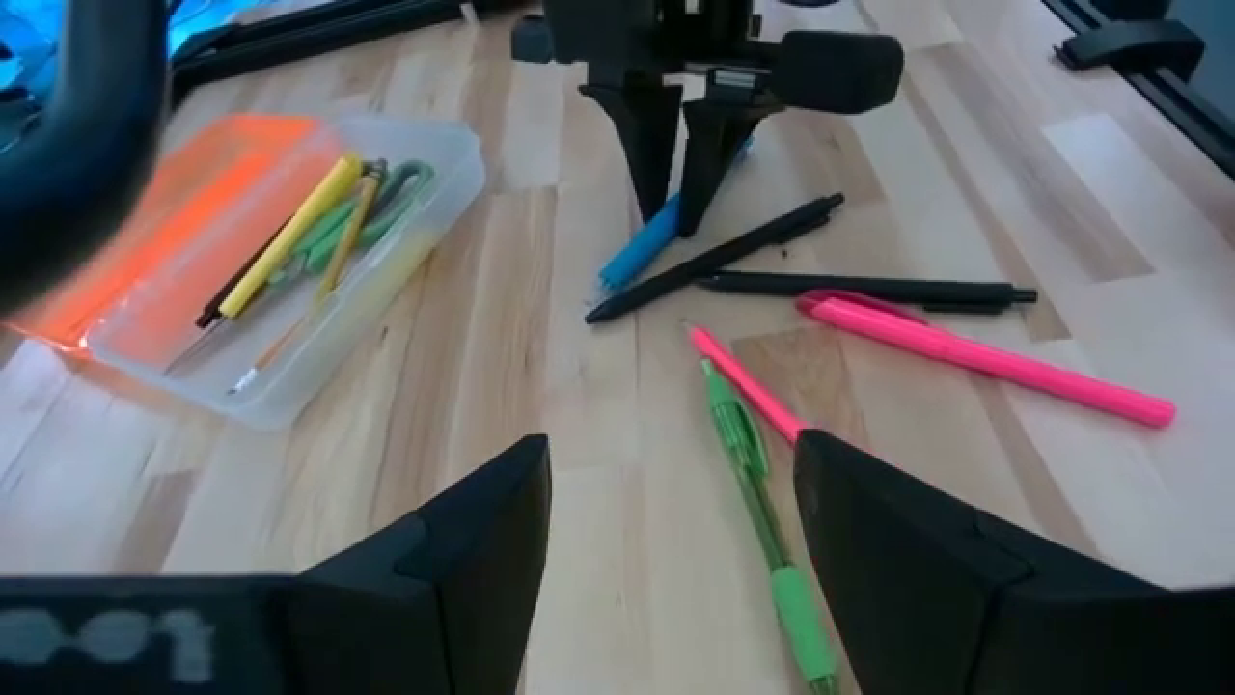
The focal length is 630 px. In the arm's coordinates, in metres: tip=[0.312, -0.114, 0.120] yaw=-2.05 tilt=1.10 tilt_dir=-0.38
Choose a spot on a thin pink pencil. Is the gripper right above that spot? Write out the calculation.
Thin pink pencil: at (774, 412)
Spot straight below the gripper: (724, 674)
Offset right in the picture ≈ 0.031 m
Offset up in the picture ≈ 0.093 m
Picture right, in the arm's axes = (cos(yaw), sin(yaw)) = (cos(-2.05), sin(-2.05)) = (-0.461, -0.887)
Picture up, in the arm's axes = (-sin(yaw), cos(yaw)) = (0.887, -0.461)
Move = offset right × picture right + offset up × picture up = 0.031 × (-0.461, -0.887) + 0.093 × (0.887, -0.461) = (0.068, -0.070) m
Target = tip + move = (0.312, -0.114) + (0.068, -0.070) = (0.380, -0.184) m
Distance to move = √(0.068² + (-0.070)²) = 0.098 m
Lined up (within 0.02 m)? 0.098 ≥ 0.02, so no
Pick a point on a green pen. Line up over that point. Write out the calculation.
Green pen: at (799, 614)
Spot straight below the gripper: (724, 674)
Offset right in the picture ≈ 0.026 m
Offset up in the picture ≈ 0.015 m
Picture right, in the arm's axes = (cos(yaw), sin(yaw)) = (cos(-2.05), sin(-2.05)) = (-0.461, -0.887)
Picture up, in the arm's axes = (-sin(yaw), cos(yaw)) = (0.887, -0.461)
Move = offset right × picture right + offset up × picture up = 0.026 × (-0.461, -0.887) + 0.015 × (0.887, -0.461) = (0.001, -0.030) m
Target = tip + move = (0.312, -0.114) + (0.001, -0.030) = (0.313, -0.144) m
Distance to move = √(0.001² + (-0.030)²) = 0.030 m
Lined up to begin with (within 0.02 m)? 0.030 ≥ 0.02, so no
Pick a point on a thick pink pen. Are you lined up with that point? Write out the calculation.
Thick pink pen: at (859, 315)
Spot straight below the gripper: (724, 674)
Offset right in the picture ≈ 0.073 m
Offset up in the picture ≈ 0.134 m
Picture right, in the arm's axes = (cos(yaw), sin(yaw)) = (cos(-2.05), sin(-2.05)) = (-0.461, -0.887)
Picture up, in the arm's axes = (-sin(yaw), cos(yaw)) = (0.887, -0.461)
Move = offset right × picture right + offset up × picture up = 0.073 × (-0.461, -0.887) + 0.134 × (0.887, -0.461) = (0.085, -0.127) m
Target = tip + move = (0.312, -0.114) + (0.085, -0.127) = (0.397, -0.241) m
Distance to move = √(0.085² + (-0.127)²) = 0.153 m
Lined up (within 0.02 m)? 0.153 ≥ 0.02, so no
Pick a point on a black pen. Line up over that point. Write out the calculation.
Black pen: at (803, 219)
Spot straight below the gripper: (724, 674)
Offset right in the picture ≈ 0.062 m
Offset up in the picture ≈ 0.202 m
Picture right, in the arm's axes = (cos(yaw), sin(yaw)) = (cos(-2.05), sin(-2.05)) = (-0.461, -0.887)
Picture up, in the arm's axes = (-sin(yaw), cos(yaw)) = (0.887, -0.461)
Move = offset right × picture right + offset up × picture up = 0.062 × (-0.461, -0.887) + 0.202 × (0.887, -0.461) = (0.151, -0.148) m
Target = tip + move = (0.312, -0.114) + (0.151, -0.148) = (0.463, -0.262) m
Distance to move = √(0.151² + (-0.148)²) = 0.211 m
Lined up to begin with (within 0.02 m)? 0.211 ≥ 0.02, so no
